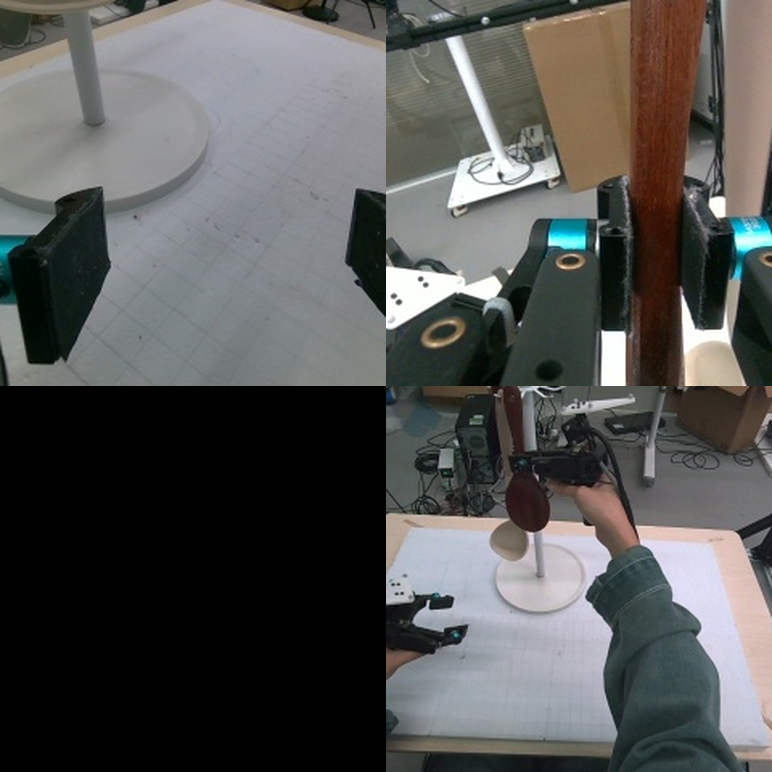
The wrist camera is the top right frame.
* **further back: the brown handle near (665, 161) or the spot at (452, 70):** spot at (452, 70)
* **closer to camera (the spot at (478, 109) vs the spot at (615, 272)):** spot at (615, 272)
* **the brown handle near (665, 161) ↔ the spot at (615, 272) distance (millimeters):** 28
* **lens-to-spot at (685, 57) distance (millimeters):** 70
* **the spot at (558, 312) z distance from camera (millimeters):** 54
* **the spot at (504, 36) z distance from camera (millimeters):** 2211
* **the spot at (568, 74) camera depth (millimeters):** 1701
